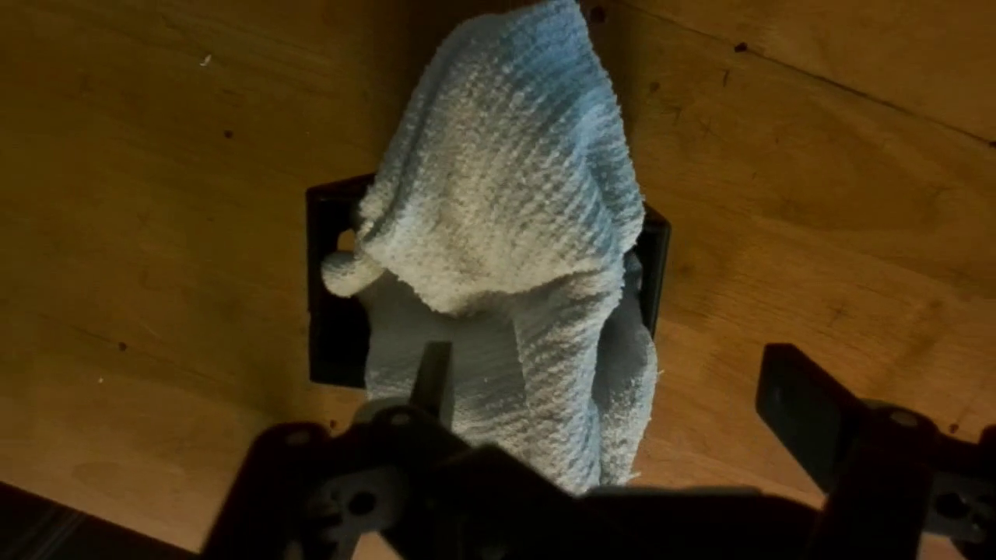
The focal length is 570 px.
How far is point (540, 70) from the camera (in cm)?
17.5
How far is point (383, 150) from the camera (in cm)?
33.5
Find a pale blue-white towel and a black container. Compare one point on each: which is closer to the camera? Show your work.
Pale blue-white towel: pixel (498, 179), depth ≈ 18.0 cm
Black container: pixel (338, 351), depth ≈ 23.2 cm
Comparison: 18.0 < 23.2
Closer to the camera: pale blue-white towel
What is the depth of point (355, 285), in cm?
22.0
